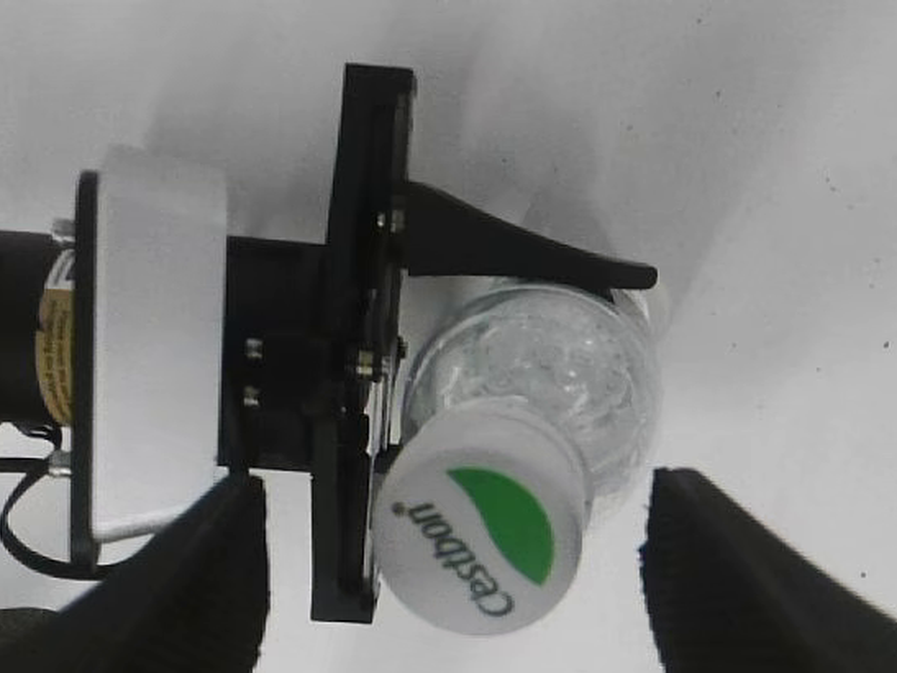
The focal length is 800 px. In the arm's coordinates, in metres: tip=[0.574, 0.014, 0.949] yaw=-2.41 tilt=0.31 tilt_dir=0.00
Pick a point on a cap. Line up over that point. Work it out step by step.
Cap: pixel (484, 519)
Spot straight below the gripper: (458, 533)
Error right in the picture ≈ 0.007 m
Error up in the picture ≈ 0.007 m
Picture right, in the arm's axes = (cos(yaw), sin(yaw)) = (cos(-2.41), sin(-2.41)) = (-0.744, -0.668)
Picture up, in the arm's axes = (-sin(yaw), cos(yaw)) = (0.668, -0.744)
Move = error right × picture right + error up × picture up = 0.007 × (-0.744, -0.668) + 0.007 × (0.668, -0.744) = (-0.001, -0.010) m
Target = tip + move = (0.574, 0.014) + (-0.001, -0.010) = (0.573, 0.004) m
Distance to move = √((-0.001)² + (-0.010)²) = 0.010 m
Already lined up (within 0.02 m)? 0.010 < 0.02, so yes
